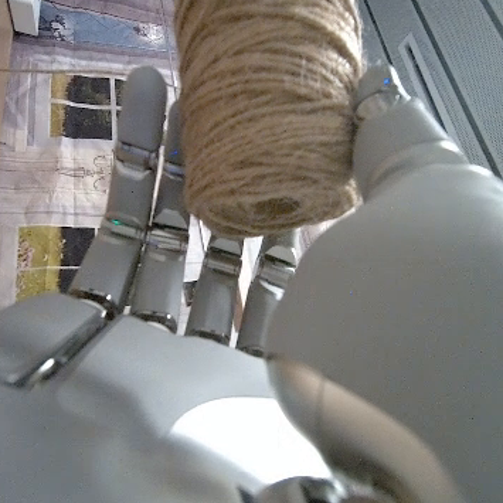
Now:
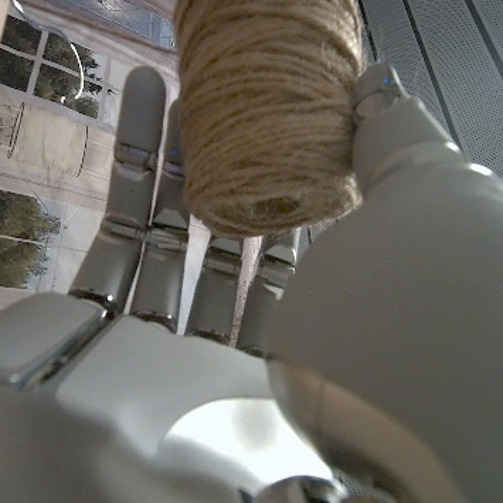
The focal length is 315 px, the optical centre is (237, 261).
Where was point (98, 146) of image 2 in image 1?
hidden
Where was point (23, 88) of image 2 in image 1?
[109, 136]
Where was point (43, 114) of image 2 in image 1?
hidden
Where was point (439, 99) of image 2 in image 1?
[492, 16]
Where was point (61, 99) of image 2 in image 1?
hidden
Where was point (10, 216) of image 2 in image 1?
hidden
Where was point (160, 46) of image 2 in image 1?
hidden
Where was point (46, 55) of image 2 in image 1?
[117, 101]
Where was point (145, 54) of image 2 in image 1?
hidden
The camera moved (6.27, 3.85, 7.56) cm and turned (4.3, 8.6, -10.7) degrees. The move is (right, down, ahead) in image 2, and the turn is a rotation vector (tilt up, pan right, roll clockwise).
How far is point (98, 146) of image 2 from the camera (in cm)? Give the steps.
Same point in image 1: hidden, so can't triangulate
Depth ≈ 62.0 cm
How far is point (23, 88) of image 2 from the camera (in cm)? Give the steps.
Same point in image 1: (109, 136)
Lens distortion: small, but non-square pixels can throw off triangulation
Depth ≈ 57.7 cm
